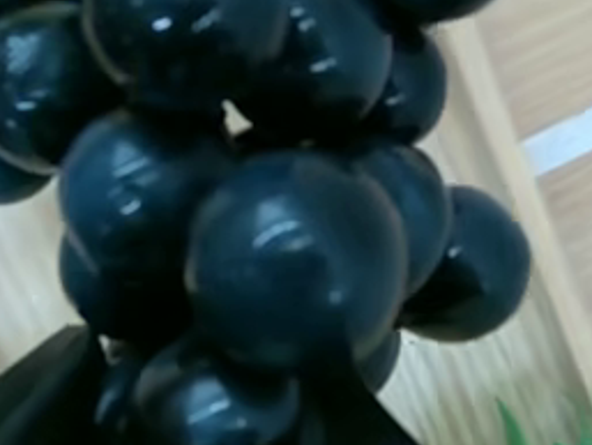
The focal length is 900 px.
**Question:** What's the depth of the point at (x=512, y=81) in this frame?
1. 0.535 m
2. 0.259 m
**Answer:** 2.

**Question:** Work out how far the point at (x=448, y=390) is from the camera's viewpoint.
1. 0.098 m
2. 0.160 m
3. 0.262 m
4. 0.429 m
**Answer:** 3.

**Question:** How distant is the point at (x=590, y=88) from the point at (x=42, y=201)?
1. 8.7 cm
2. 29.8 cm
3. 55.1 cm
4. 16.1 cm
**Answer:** 4.

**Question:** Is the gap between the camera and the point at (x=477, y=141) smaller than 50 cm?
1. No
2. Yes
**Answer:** 2.

